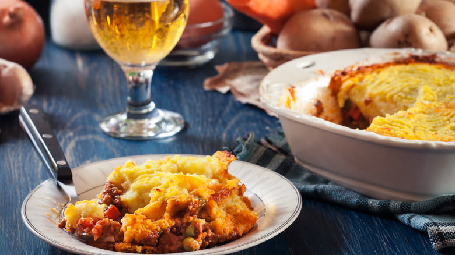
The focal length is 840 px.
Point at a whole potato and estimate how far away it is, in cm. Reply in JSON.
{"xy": [318, 31], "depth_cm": 79.4}
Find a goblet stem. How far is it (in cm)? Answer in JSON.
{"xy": [142, 111], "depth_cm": 75.6}
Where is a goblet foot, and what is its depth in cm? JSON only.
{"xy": [143, 125], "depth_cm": 74.9}
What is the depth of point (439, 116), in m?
0.652
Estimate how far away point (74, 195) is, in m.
0.574
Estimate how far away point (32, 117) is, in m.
0.636
